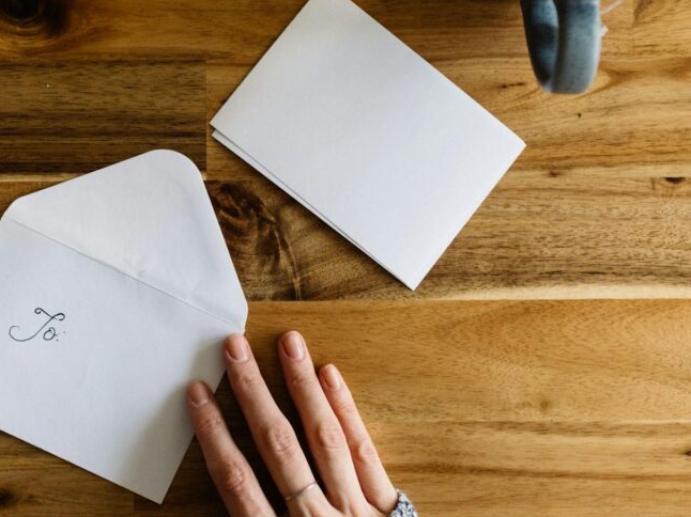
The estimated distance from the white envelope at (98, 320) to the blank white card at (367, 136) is 16 cm.
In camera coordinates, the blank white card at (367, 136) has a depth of 58 cm.
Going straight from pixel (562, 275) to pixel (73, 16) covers 27 cm.
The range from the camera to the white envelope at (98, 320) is 58 cm.
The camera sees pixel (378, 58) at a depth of 58 cm.
